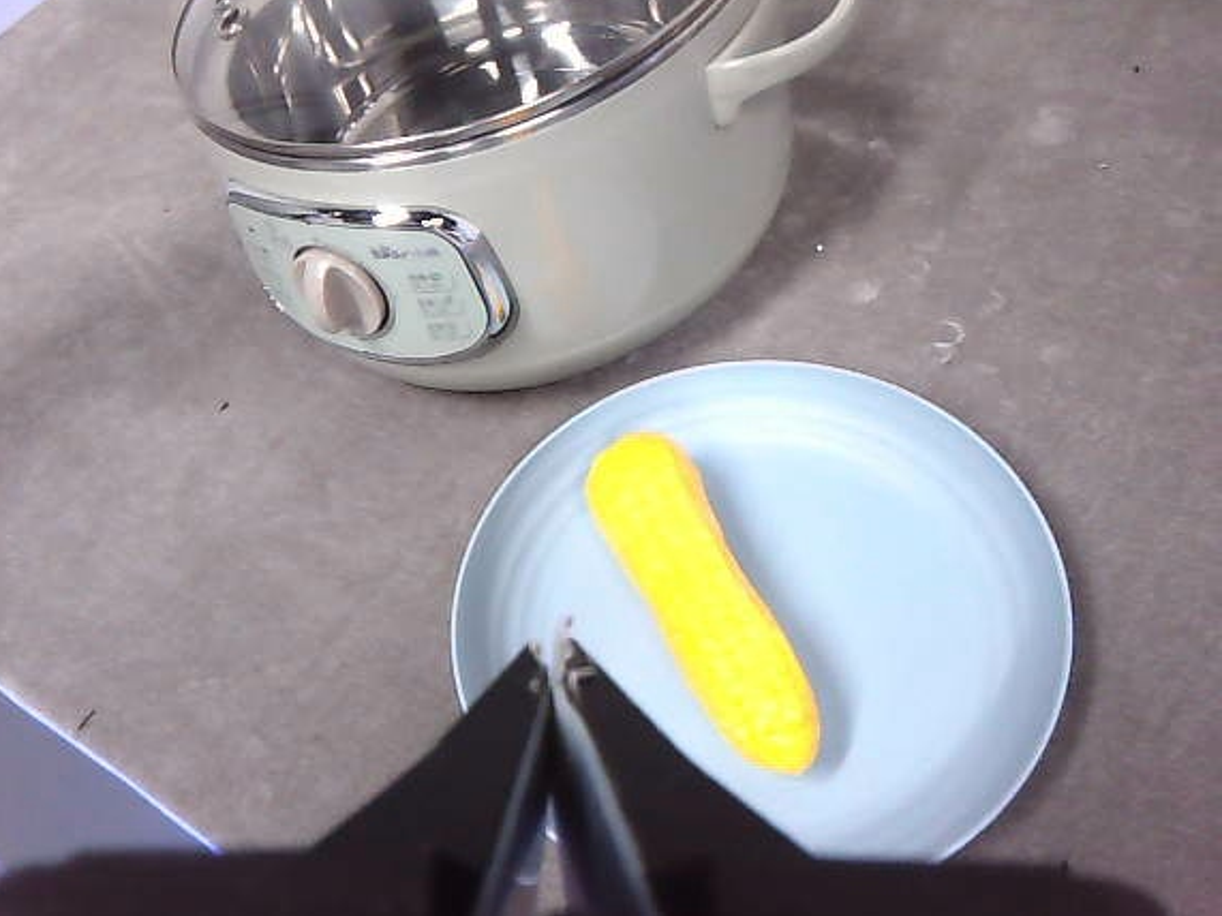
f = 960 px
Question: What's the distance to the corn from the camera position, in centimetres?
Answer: 32.2 cm.

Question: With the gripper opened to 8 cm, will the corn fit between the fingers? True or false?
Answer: True.

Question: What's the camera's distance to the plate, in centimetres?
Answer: 33.1 cm.

